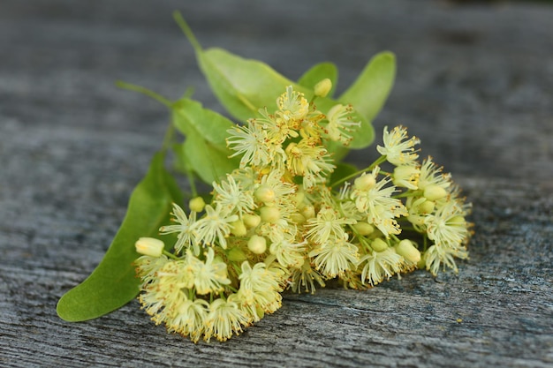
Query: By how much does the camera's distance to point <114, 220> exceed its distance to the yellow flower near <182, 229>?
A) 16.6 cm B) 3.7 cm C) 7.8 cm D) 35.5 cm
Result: C) 7.8 cm
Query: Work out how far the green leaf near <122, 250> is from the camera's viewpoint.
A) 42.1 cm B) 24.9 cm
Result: B) 24.9 cm
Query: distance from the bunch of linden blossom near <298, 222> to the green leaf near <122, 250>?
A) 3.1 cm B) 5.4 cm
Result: B) 5.4 cm
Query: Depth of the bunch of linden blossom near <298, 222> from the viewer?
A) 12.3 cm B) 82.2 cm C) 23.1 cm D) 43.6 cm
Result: C) 23.1 cm
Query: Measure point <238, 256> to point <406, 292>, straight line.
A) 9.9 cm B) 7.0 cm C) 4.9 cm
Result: C) 4.9 cm
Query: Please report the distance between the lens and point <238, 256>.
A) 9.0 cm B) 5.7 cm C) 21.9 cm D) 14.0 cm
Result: C) 21.9 cm
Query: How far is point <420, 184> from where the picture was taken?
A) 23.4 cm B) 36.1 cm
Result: A) 23.4 cm
